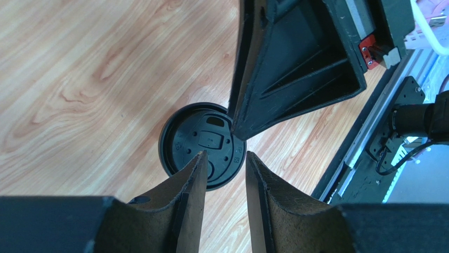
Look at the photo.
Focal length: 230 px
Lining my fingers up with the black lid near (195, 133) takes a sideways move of 30 millimeters left.
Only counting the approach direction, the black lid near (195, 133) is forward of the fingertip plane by 52 millimeters.
